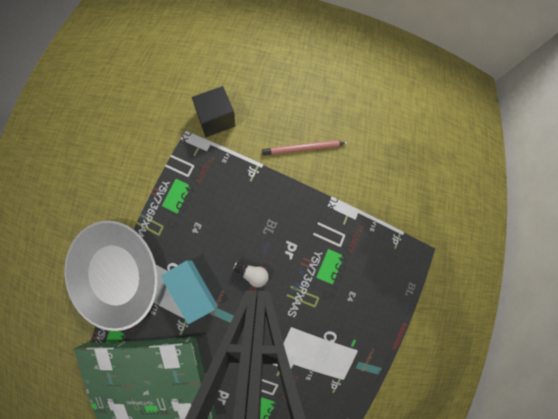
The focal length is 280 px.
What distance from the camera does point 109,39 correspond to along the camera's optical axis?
0.425m

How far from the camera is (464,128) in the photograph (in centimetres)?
47.6

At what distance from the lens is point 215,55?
17.28 inches

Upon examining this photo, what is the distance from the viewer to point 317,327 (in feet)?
1.249

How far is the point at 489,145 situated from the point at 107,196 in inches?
28.85

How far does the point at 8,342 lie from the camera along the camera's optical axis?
30.5cm

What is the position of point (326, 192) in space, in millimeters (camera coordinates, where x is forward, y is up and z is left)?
(417, 25, -71)

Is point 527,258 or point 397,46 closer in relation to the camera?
point 527,258

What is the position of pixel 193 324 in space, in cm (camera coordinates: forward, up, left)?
(36.2, -16.2, 12.0)

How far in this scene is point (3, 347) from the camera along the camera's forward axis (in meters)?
0.301

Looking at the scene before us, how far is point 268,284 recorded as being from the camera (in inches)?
15.12

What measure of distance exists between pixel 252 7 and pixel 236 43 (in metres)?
0.112

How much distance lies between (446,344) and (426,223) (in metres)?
0.220

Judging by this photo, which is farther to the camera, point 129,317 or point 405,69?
point 405,69

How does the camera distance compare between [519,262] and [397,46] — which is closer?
[519,262]

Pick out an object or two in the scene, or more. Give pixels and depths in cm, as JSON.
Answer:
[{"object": "pen", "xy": [301, 147], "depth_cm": 41.4}, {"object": "box", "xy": [142, 378], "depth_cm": 30.5}, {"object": "block", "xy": [189, 291], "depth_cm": 33.6}, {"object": "bulb", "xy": [252, 274], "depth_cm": 36.0}, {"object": "plate", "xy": [111, 275], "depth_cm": 35.5}]

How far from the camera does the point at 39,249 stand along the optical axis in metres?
0.348

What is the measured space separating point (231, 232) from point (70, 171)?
0.295 meters
